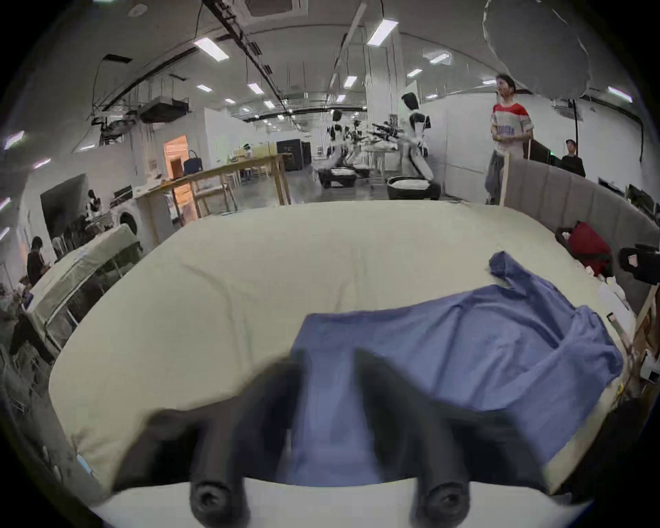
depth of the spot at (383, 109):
4202 mm
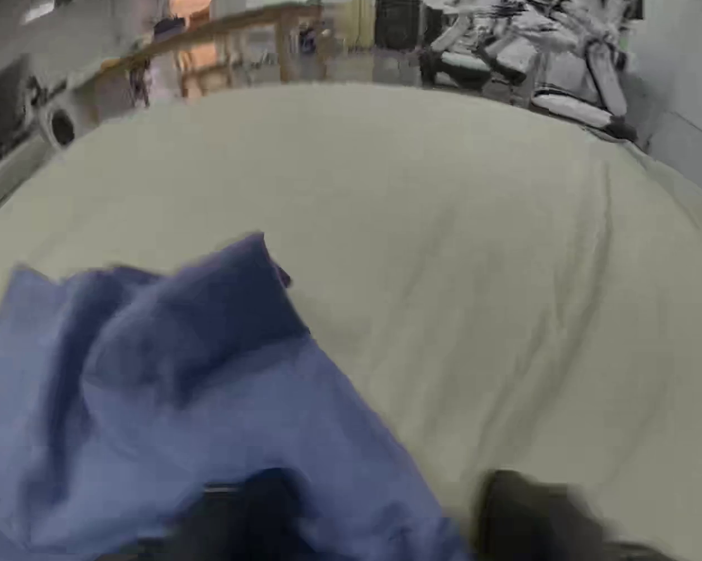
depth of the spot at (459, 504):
87 mm
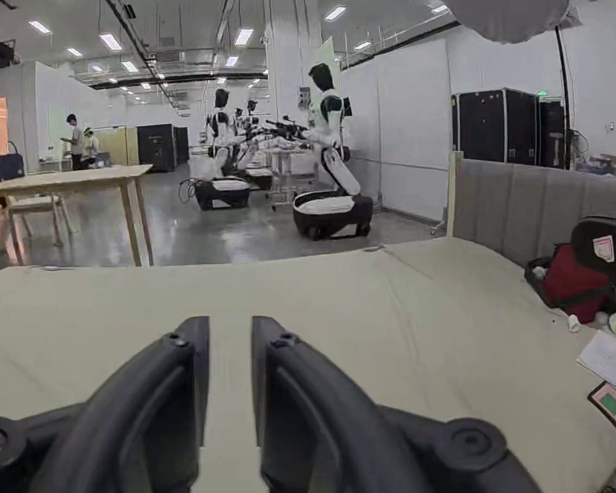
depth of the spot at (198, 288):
939 mm
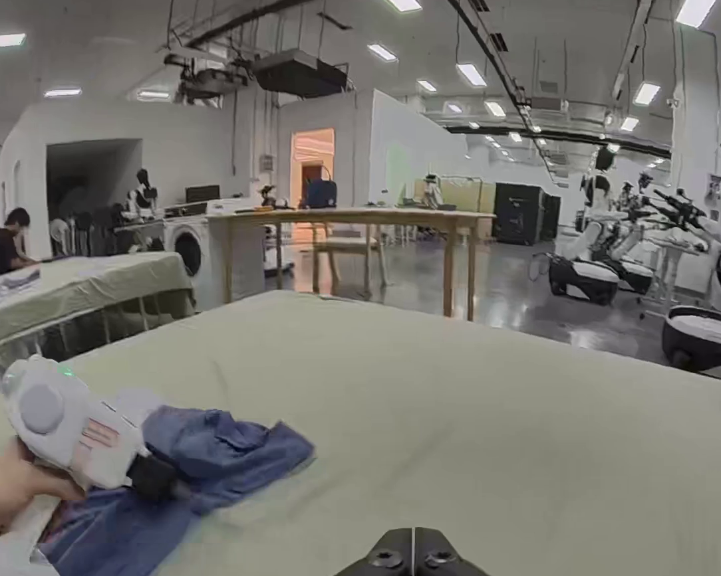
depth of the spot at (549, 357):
777 mm
